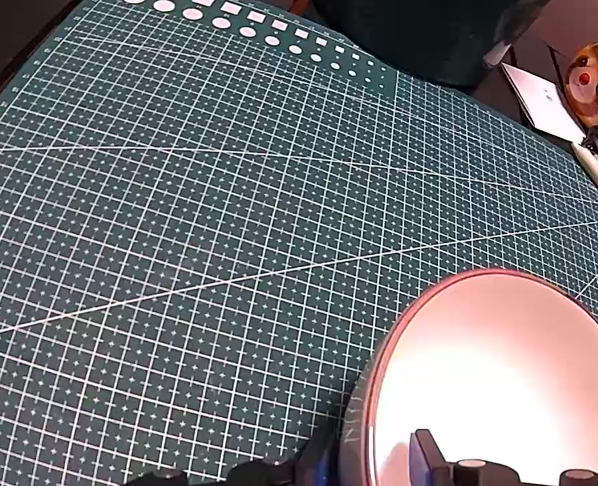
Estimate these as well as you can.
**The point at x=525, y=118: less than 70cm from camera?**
yes

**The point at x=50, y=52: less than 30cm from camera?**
yes

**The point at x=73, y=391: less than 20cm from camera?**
yes

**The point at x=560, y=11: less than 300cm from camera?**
yes

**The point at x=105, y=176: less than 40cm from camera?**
yes

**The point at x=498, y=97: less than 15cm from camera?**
no

